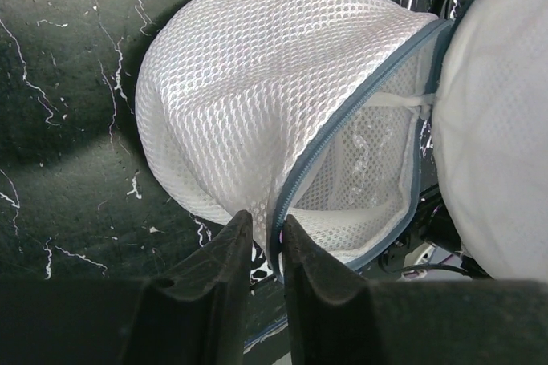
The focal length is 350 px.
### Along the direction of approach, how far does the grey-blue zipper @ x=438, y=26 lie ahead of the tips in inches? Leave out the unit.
2.0

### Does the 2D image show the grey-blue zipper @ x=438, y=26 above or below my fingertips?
above

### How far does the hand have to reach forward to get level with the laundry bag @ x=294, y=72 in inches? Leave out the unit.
1.5

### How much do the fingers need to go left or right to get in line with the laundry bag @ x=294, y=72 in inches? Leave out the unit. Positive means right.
+0.5

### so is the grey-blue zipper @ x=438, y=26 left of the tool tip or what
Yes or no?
no

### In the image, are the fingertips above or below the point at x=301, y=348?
above

